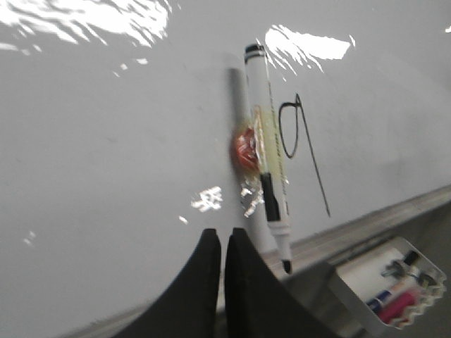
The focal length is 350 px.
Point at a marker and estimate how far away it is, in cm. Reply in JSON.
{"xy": [268, 149], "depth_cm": 21.0}
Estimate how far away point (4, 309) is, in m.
0.144
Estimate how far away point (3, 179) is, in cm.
14.9
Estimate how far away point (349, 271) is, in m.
0.503
